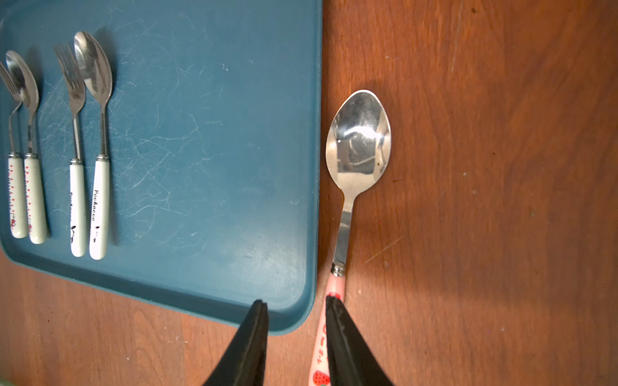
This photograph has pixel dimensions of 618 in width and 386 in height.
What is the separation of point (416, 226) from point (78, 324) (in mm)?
339

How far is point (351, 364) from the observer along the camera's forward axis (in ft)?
0.220

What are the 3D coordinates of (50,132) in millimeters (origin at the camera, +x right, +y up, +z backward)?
(-245, 53, -213)

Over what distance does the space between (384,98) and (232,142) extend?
99mm

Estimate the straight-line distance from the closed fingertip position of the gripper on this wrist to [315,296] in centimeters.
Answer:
3.4

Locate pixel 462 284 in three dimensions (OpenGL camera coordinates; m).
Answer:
(0.085, -0.046, -0.113)

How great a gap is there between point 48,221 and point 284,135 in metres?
0.272

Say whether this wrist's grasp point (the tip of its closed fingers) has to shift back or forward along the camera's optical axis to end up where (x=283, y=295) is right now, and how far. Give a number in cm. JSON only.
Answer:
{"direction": "forward", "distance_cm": 4.8}

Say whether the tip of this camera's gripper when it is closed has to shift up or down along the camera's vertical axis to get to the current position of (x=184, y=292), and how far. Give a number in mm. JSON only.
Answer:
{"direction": "down", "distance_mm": 24}

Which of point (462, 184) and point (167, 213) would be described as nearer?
point (462, 184)

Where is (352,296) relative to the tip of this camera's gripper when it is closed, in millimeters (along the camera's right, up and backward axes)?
(32, -10, -36)

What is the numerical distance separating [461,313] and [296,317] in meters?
0.091

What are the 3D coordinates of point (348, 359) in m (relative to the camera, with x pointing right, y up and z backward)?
(0.016, -0.051, -0.070)

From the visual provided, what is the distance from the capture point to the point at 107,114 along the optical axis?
0.612 feet

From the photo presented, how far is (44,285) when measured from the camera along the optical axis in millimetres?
247

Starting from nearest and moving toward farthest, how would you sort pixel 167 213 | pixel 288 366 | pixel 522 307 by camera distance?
1. pixel 522 307
2. pixel 288 366
3. pixel 167 213

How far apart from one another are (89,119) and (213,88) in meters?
0.134

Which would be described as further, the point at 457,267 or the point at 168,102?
the point at 168,102

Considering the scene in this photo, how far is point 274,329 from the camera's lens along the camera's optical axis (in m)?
0.136

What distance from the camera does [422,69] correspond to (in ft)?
0.372

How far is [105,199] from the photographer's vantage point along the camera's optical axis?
0.185 metres

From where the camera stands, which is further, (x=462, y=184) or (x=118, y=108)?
(x=118, y=108)

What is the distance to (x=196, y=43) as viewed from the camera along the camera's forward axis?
154 millimetres

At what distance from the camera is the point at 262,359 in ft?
0.244

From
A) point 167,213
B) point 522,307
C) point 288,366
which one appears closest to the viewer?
point 522,307

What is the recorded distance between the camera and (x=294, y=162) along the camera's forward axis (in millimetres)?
136

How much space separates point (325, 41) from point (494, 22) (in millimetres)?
82
